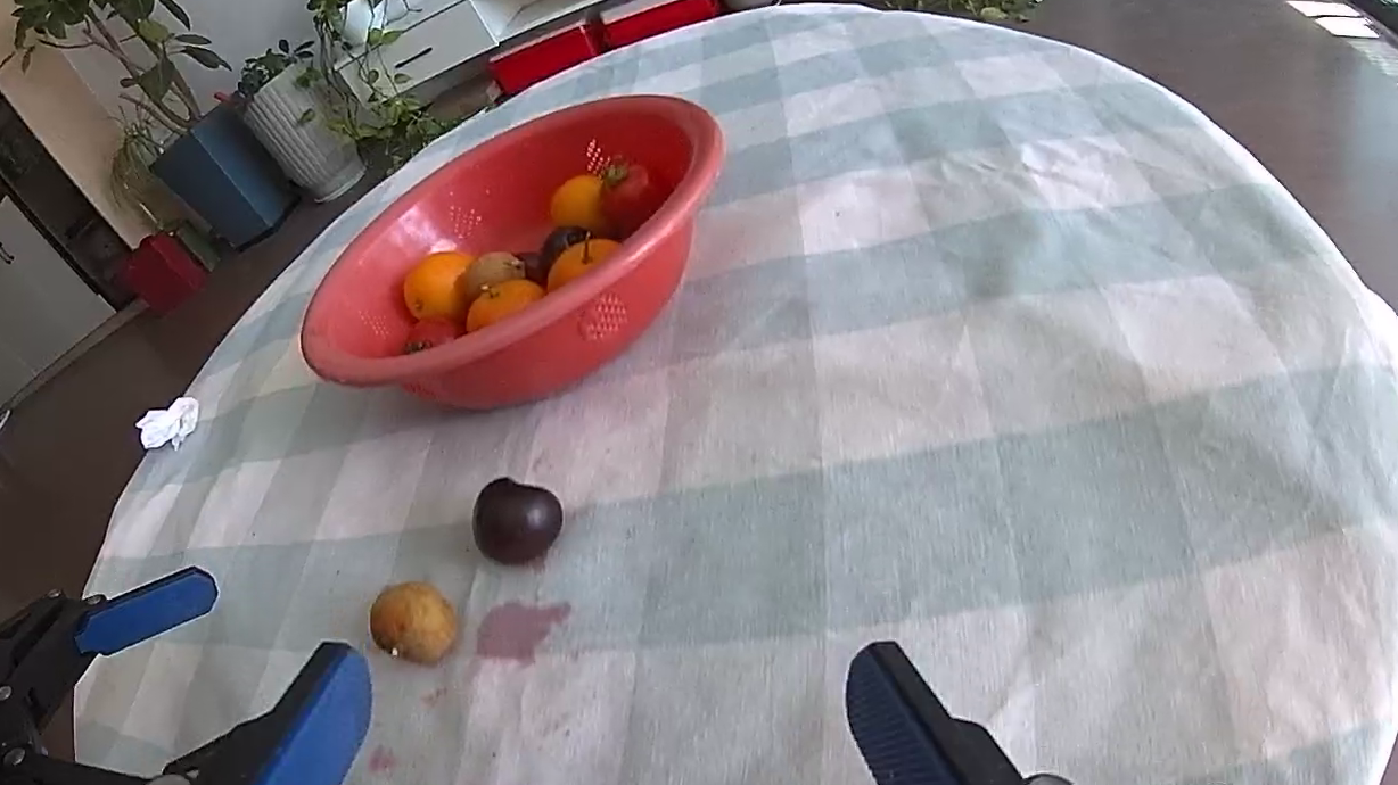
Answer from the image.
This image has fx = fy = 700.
Prompt: in this photo, which way does the tomato located at (x=632, y=199) have to slide to end up at the yellow-brown round fruit located at (x=410, y=616): right or left?
Response: left

Prompt: To head to the yellow-brown round fruit located at (x=410, y=616), should the tomato located at (x=632, y=199) move down or up in the image?
Response: down

Prompt: Using the dark purple fruit located at (x=518, y=523) as the origin, is the tomato located at (x=632, y=199) up or down along the image's vertical axis?
Response: up

